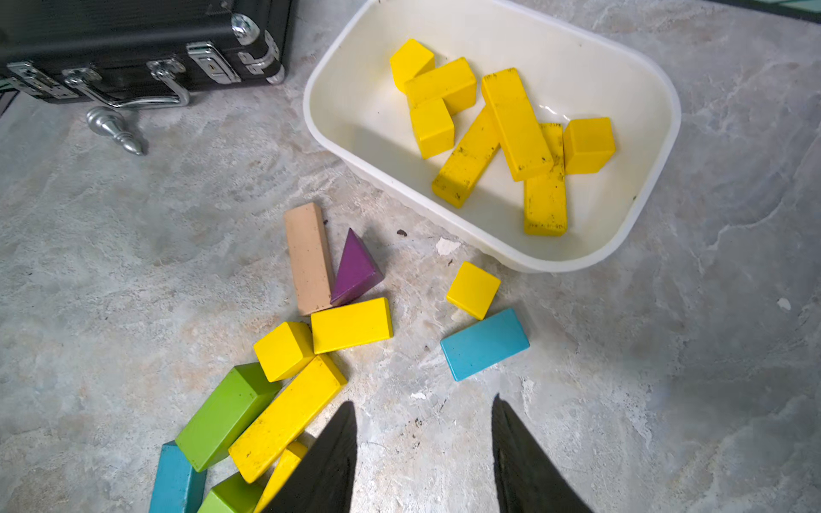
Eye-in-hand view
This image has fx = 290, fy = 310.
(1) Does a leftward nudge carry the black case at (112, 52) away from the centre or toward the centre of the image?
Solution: away from the centre
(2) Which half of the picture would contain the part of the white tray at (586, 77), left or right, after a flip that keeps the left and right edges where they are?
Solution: right
